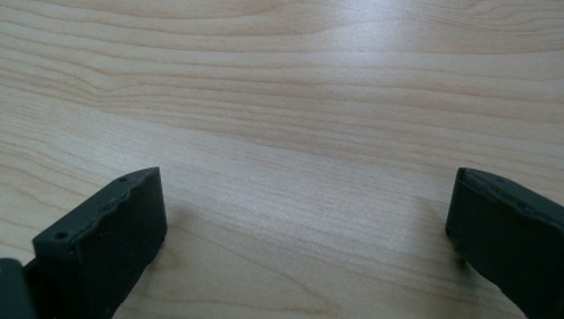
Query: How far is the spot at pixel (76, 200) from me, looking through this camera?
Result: 4.0 inches.
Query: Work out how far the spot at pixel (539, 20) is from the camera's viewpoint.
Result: 5.5 inches.
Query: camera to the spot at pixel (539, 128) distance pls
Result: 4.5 inches.
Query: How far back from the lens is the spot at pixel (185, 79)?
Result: 4.9 inches.
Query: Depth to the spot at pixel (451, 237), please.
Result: 3.7 inches.
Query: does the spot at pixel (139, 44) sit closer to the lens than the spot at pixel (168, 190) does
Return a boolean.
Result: False
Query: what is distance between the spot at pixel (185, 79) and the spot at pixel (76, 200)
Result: 2.5 inches.
